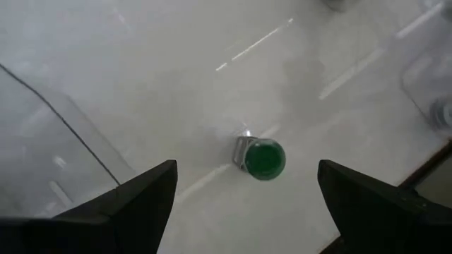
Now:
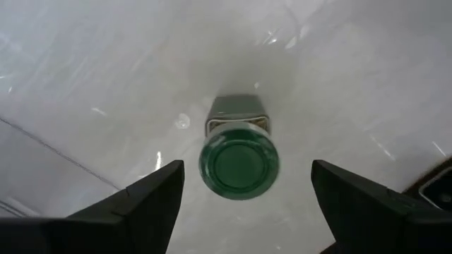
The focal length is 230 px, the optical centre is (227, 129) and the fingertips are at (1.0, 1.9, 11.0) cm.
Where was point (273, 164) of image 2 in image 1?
[283, 157]
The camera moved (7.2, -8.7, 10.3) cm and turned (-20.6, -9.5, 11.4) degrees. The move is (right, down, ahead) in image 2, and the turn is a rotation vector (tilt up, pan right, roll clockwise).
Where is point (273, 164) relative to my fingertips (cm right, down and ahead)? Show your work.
Same point in image 1: (283, 157)
Lens distortion: small
Corrected for the turn = (283, 157) rotated by (20.6, 9.5, -11.4) degrees = (324, 56)
Parallax in y = 56 - 164 = -108 px
Pixels from centre = 56 - 129 = -73 px
Depth = (focal length * move down - pixels from centre * move ahead) / parallax = (230 * (-8.7) - (-73) * 10.3) / (-108) = (-2001 - (-751.9)) / (-108) = -1249.1 / (-108) = 11.6 cm
Right of the camera = (x - centre x) * depth / focal length = (273 - 227) * 11.6 / 230 = 2.3 cm
Down from the camera = (y - centre y) * depth / focal length = (164 - 129) * 11.6 / 230 = 1.8 cm
From the fingertips = (right, down, depth) - fingertips = (2.3, 1.8, 11.6) - (1.0, 1.9, 11.0) = (1.3, -0.1, 0.6) cm
Is that point where the fingertips would close? maybe
